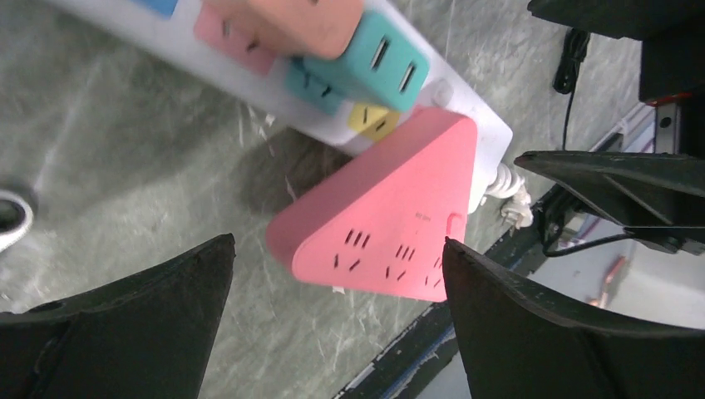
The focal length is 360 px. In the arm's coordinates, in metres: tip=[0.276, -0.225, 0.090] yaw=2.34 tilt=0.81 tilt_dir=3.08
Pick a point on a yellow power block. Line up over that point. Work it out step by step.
Yellow power block: at (373, 120)
Spot straight below the gripper: (298, 218)
Offset right in the image ~ 0.058 m
Offset up in the image ~ 0.038 m
Image right, in the arm's axes = (cos(yaw), sin(yaw)) = (cos(2.34), sin(2.34)) = (-0.696, 0.718)
Image up, in the arm's axes = (-sin(yaw), cos(yaw)) = (-0.718, -0.696)
Move = offset right * image right + offset up * image up = 0.058 * (-0.696, 0.718) + 0.038 * (-0.718, -0.696) = (-0.068, 0.015) m
New position = tip + move = (0.276, -0.225) + (-0.068, 0.015) = (0.208, -0.210) m
Length of the move = sqrt((-0.068)**2 + 0.015**2) = 0.070 m
Lined up before moving (within 0.02 m)? 0.070 >= 0.02, so no
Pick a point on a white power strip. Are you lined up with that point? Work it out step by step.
White power strip: at (162, 33)
Spot straight below the gripper: (298, 218)
Offset right in the image ~ -0.044 m
Offset up in the image ~ 0.079 m
Image right, in the arm's axes = (cos(yaw), sin(yaw)) = (cos(2.34), sin(2.34)) = (-0.696, 0.718)
Image up, in the arm's axes = (-sin(yaw), cos(yaw)) = (-0.718, -0.696)
Move = offset right * image right + offset up * image up = -0.044 * (-0.696, 0.718) + 0.079 * (-0.718, -0.696) = (-0.026, -0.087) m
New position = tip + move = (0.276, -0.225) + (-0.026, -0.087) = (0.250, -0.312) m
Length of the move = sqrt((-0.026)**2 + (-0.087)**2) = 0.091 m
Lined up (within 0.02 m)? 0.091 >= 0.02, so no
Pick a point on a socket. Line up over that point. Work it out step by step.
Socket: at (356, 237)
Spot straight below the gripper: (298, 218)
Offset right in the image ~ 0.026 m
Offset up in the image ~ -0.014 m
Image right, in the arm's axes = (cos(yaw), sin(yaw)) = (cos(2.34), sin(2.34)) = (-0.696, 0.718)
Image up, in the arm's axes = (-sin(yaw), cos(yaw)) = (-0.718, -0.696)
Move = offset right * image right + offset up * image up = 0.026 * (-0.696, 0.718) + (-0.014) * (-0.718, -0.696) = (-0.008, 0.028) m
New position = tip + move = (0.276, -0.225) + (-0.008, 0.028) = (0.268, -0.197) m
Length of the move = sqrt((-0.008)**2 + 0.028**2) = 0.029 m
Lined up before moving (within 0.02 m)? 0.029 >= 0.02, so no
